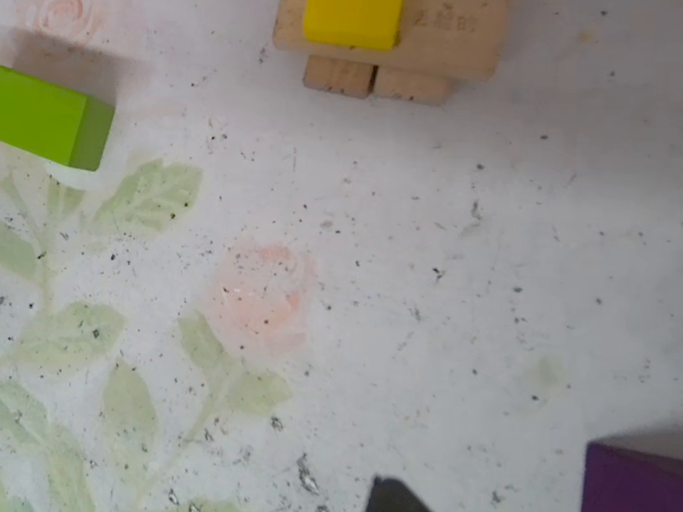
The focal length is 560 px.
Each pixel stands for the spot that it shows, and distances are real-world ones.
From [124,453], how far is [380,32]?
19.2cm

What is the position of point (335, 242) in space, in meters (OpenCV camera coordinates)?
(-0.005, -0.005, 0.237)

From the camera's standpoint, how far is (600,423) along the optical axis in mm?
241

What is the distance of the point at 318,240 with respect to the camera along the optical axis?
0.777ft

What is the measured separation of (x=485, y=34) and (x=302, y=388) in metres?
0.139

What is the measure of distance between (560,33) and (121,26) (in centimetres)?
17.3

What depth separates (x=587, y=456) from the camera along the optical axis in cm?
24.1

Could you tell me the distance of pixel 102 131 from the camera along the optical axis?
22.7 cm

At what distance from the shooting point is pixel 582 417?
0.241 m

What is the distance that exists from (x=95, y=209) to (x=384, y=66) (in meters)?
0.133

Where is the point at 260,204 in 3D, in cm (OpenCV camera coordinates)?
(-3.5, -1.9, 23.6)

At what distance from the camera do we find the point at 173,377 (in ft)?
0.788

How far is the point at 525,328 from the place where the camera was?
240mm

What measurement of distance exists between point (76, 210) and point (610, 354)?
21.1cm

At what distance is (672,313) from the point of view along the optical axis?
0.239 metres

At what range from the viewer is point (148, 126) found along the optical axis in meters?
0.233

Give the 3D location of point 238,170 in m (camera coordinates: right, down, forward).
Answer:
(-0.044, -0.033, 0.235)

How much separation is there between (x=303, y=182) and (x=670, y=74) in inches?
5.01
